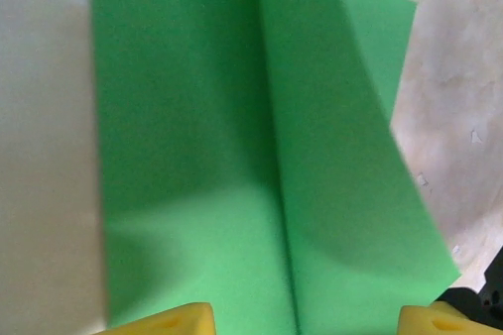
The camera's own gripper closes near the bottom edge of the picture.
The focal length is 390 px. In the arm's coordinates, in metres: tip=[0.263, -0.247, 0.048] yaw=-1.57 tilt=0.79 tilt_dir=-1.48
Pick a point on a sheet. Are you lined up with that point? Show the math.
Sheet: pixel (191, 189)
Spot straight below the gripper: (226, 266)
Error right in the picture ≈ -0.008 m
Error up in the picture ≈ 0.027 m
Picture right, in the arm's axes = (cos(yaw), sin(yaw)) = (cos(-1.57), sin(-1.57)) = (0.001, -1.000)
Picture up, in the arm's axes = (-sin(yaw), cos(yaw)) = (1.000, 0.001)
Move = error right * picture right + error up * picture up = -0.008 * (0.001, -1.000) + 0.027 * (1.000, 0.001) = (0.027, 0.008) m
Target = tip + move = (0.263, -0.247) + (0.027, 0.008) = (0.290, -0.239) m
Length of the move = sqrt(0.027^2 + 0.008^2) = 0.028 m
Lined up (within 0.02 m)? 0.028 >= 0.02, so no
